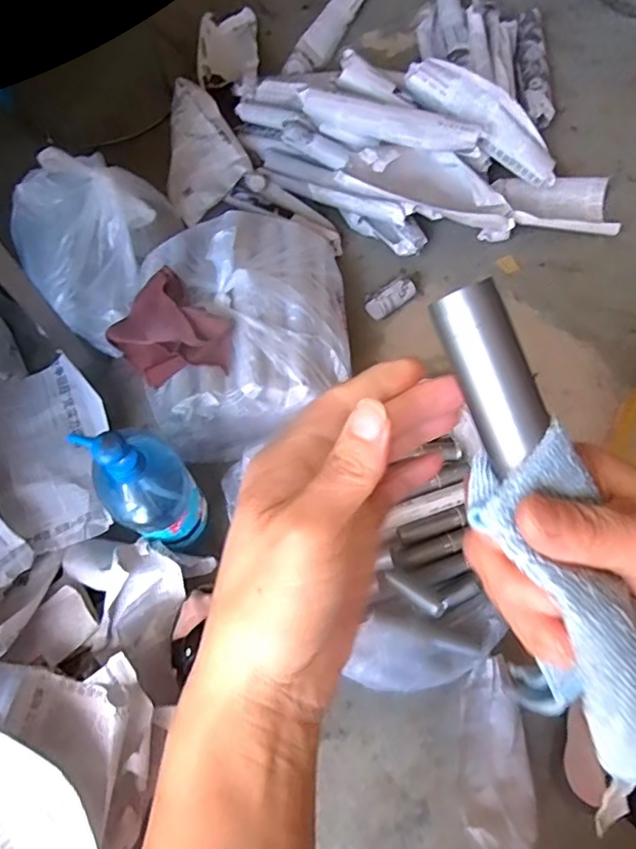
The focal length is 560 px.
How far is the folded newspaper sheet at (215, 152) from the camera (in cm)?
92.9
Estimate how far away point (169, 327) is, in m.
0.673
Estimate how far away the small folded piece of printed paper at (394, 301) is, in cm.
84.3
